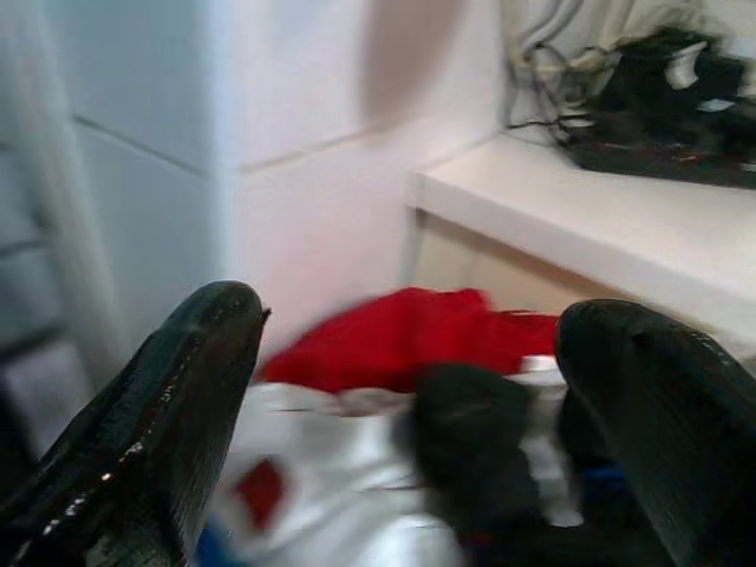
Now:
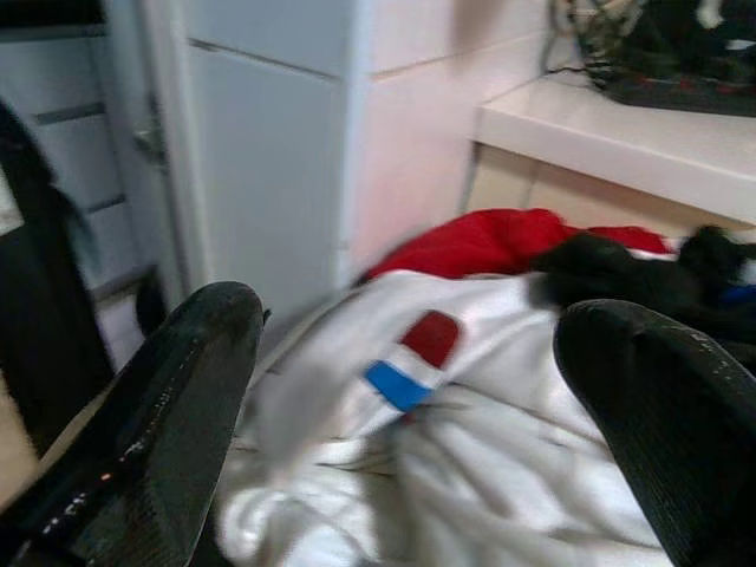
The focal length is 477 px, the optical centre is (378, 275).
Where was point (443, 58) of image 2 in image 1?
[350, 137]
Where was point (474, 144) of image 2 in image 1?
[416, 210]
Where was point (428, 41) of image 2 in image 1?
[327, 125]
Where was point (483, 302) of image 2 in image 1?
[332, 448]
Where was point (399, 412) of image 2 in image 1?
out of view
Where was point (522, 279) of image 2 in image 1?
[387, 417]
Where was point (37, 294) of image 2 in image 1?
out of view
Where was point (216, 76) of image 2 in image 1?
[96, 155]
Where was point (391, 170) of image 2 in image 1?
[292, 256]
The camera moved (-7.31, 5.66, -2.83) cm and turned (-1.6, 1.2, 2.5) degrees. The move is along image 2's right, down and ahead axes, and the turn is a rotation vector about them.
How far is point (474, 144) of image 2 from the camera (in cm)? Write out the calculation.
In image 1: (416, 210)
Lens distortion: small
With the camera's turn undone = (416, 210) rotated by (1.6, -1.2, -2.5) degrees = (403, 195)
Disparity in x = 403 − 474 = -71 px
Pixels from centre = 403 − 378 = 25 px
Depth = (focal length × move right − pixels from centre × move ahead) ÷ disparity = (477 × (-7.31) − 25 × (-2.83)) ÷ (-71) = (-3486.87 − (-70.75)) ÷ (-71) = -3416.12 ÷ (-71) = 48.1 cm
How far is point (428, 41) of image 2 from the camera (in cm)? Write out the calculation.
In image 1: (327, 125)
Lens distortion: small
With the camera's turn undone = (327, 125) rotated by (1.6, -1.2, -2.5) degrees = (309, 112)
Disparity in x = 309 − 428 = -119 px
Pixels from centre = 309 − 378 = -69 px
Depth = (focal length × move right − pixels from centre × move ahead) ÷ disparity = (477 × (-7.31) − (-69) × (-2.83)) ÷ (-119) = (-3486.87 − 195.27) ÷ (-119) = -3682.14 ÷ (-119) = 30.9 cm
